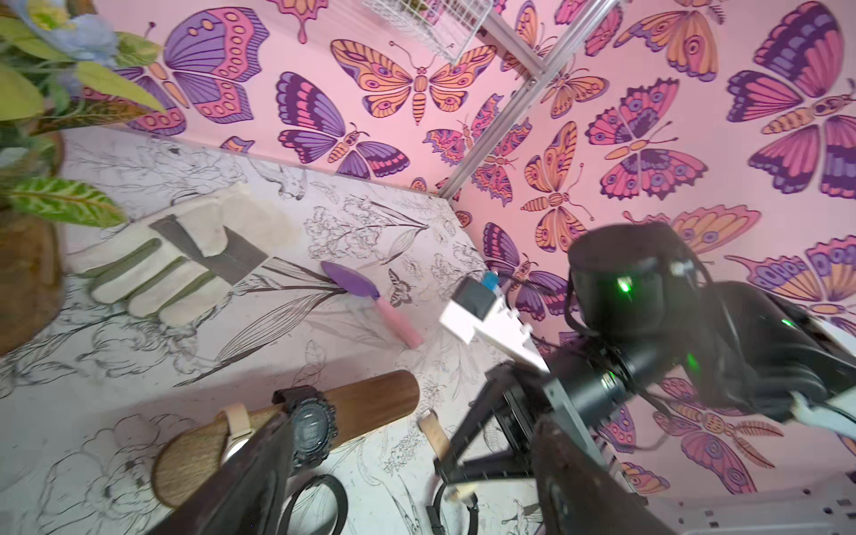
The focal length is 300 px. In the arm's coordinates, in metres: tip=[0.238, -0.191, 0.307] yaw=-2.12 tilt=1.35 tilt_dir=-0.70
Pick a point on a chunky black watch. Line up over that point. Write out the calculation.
Chunky black watch: at (310, 411)
Spot straight below the gripper: below the picture
Gap right in the picture ≈ 0.017 m
Gap up in the picture ≈ 0.078 m
Picture right, in the arm's axes = (cos(yaw), sin(yaw)) = (cos(-2.12), sin(-2.12)) = (-0.522, -0.853)
Picture up, in the arm's axes = (-sin(yaw), cos(yaw)) = (0.853, -0.522)
Move = gap right * picture right + gap up * picture up = 0.017 * (-0.522, -0.853) + 0.078 * (0.853, -0.522) = (0.058, -0.055) m
Target = tip + move = (0.238, -0.191) + (0.058, -0.055) = (0.296, -0.246) m
Length of the move = sqrt(0.058^2 + (-0.055)^2) = 0.080 m
Lined up before moving (within 0.02 m)? 0.080 >= 0.02, so no
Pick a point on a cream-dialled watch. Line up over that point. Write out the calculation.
Cream-dialled watch: at (236, 424)
Spot straight below the gripper: below the picture
Gap right in the picture ≈ -0.036 m
Gap up in the picture ≈ 0.060 m
Picture right, in the arm's axes = (cos(yaw), sin(yaw)) = (cos(-2.12), sin(-2.12)) = (-0.522, -0.853)
Picture up, in the arm's axes = (-sin(yaw), cos(yaw)) = (0.853, -0.522)
Move = gap right * picture right + gap up * picture up = -0.036 * (-0.522, -0.853) + 0.060 * (0.853, -0.522) = (0.070, -0.001) m
Target = tip + move = (0.238, -0.191) + (0.070, -0.001) = (0.308, -0.192) m
Length of the move = sqrt(0.070^2 + (-0.001)^2) = 0.070 m
Lined up before moving (within 0.02 m)? 0.070 >= 0.02, so no
